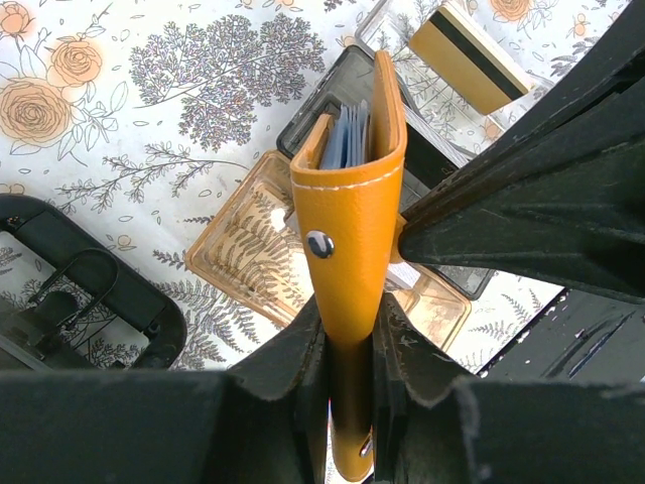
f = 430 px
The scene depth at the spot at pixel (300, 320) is 111 mm.
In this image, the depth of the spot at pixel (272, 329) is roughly 310 mm.
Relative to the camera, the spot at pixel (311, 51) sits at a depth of 318 mm.
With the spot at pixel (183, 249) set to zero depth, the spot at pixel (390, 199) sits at -210 mm.
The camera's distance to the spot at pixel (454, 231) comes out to 123 mm.
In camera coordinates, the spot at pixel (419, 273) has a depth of 277 mm.
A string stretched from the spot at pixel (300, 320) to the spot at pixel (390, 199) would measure 42 mm.
